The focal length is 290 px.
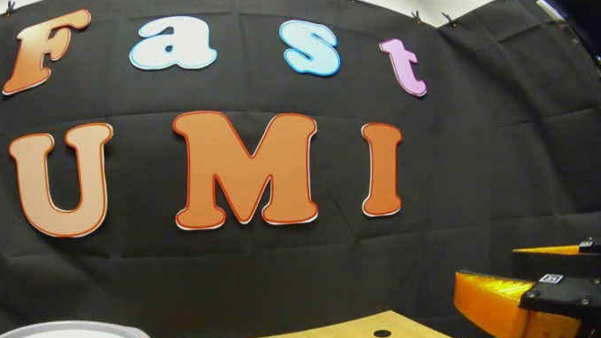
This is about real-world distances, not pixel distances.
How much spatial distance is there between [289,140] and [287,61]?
7.82 inches

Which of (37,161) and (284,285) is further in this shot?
(284,285)

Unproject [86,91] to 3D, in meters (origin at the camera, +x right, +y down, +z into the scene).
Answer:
(-0.389, -0.193, 0.418)

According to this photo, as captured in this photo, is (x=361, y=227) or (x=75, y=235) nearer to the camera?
(x=75, y=235)

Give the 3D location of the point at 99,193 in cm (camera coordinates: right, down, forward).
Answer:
(-35.4, 3.8, 41.5)

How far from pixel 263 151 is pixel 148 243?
299 mm

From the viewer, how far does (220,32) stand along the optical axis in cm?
53.1

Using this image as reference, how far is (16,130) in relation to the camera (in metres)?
0.357

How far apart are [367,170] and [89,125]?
0.581 m

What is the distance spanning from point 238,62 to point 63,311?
69.8 centimetres

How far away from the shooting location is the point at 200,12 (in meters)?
0.521

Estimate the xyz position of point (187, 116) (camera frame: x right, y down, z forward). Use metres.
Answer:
(-0.200, -0.116, 0.489)

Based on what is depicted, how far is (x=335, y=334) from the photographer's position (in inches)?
23.19

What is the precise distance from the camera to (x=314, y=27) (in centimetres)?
62.9

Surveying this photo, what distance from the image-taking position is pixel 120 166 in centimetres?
43.8

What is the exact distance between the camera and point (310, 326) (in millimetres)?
598

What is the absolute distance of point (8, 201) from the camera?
33.8 centimetres

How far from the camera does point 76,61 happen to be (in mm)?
415

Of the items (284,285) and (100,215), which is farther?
(284,285)

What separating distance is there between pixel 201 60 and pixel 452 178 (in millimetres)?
646

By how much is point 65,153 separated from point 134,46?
281 mm
